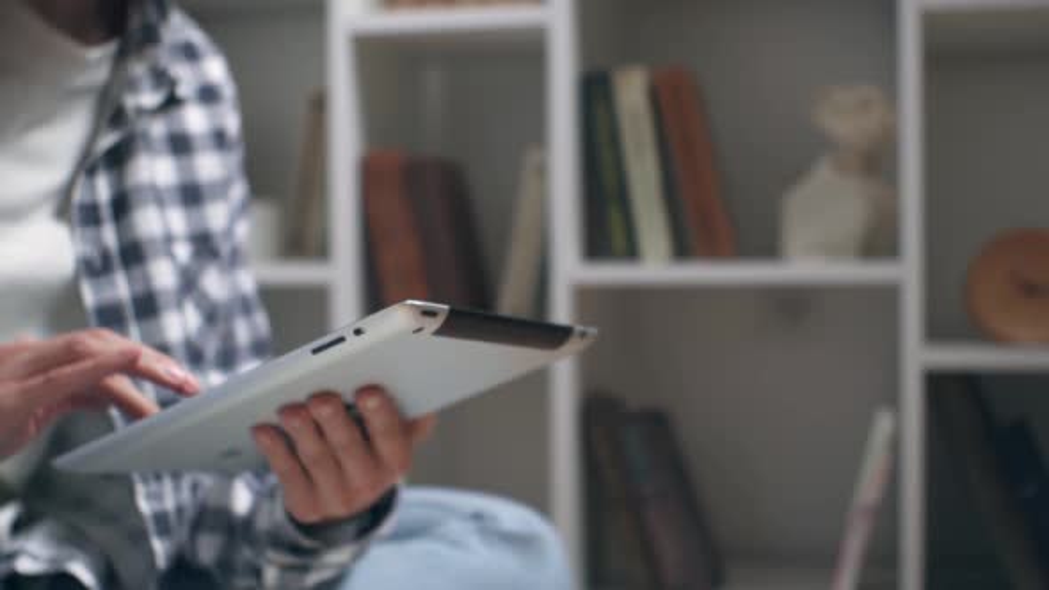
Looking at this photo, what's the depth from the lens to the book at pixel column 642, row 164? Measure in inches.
77.7
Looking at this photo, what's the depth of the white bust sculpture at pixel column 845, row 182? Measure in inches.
76.3
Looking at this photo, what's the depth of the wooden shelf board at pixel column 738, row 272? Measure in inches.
75.7
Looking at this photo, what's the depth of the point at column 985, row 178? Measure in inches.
83.8
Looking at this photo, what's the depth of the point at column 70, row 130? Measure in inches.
63.2
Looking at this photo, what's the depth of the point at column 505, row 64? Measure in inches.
89.0
